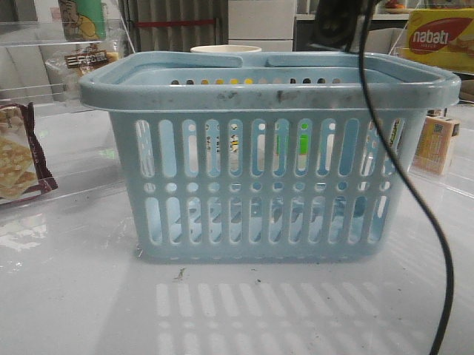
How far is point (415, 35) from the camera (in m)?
0.622
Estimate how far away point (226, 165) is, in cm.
31.6
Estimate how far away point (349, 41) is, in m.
1.667
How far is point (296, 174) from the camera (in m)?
0.319
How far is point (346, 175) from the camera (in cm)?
32.0
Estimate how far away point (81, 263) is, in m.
0.370
